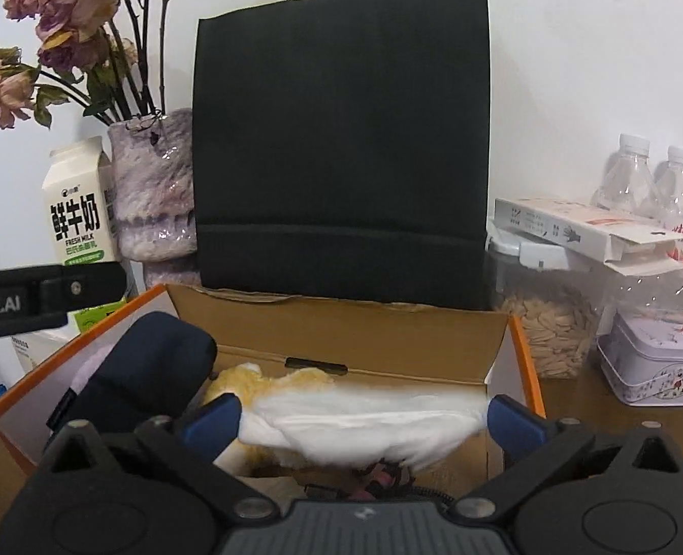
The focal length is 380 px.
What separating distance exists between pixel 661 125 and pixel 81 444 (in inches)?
19.08

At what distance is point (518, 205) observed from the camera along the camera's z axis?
28.5cm

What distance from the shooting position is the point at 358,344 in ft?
1.02

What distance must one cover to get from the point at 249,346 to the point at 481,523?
322mm

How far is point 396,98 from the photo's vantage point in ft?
0.80

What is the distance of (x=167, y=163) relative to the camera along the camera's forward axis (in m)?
0.32

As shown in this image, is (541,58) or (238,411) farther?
(541,58)

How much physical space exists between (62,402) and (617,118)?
523mm

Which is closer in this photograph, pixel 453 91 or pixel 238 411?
pixel 238 411

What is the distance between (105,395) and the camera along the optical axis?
0.604 ft

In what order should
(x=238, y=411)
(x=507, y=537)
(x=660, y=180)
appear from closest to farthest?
(x=507, y=537)
(x=238, y=411)
(x=660, y=180)

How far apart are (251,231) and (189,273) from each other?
107 millimetres

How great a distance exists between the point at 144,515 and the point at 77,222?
15.18 inches

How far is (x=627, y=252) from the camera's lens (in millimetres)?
195

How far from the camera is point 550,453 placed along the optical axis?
6.6 cm

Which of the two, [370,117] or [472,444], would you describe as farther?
[370,117]

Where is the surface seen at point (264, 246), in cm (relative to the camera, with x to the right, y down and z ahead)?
(-6.6, -2.7, 31.9)

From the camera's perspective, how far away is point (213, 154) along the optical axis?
307 millimetres

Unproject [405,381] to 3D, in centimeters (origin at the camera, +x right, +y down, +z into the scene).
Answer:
(5.4, 8.7, 30.6)

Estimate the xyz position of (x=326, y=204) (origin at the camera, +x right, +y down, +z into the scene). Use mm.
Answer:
(-12, -57, 292)

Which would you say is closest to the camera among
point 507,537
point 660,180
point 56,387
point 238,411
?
point 507,537

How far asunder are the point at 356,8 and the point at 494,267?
22.8cm

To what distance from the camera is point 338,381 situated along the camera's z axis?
313mm
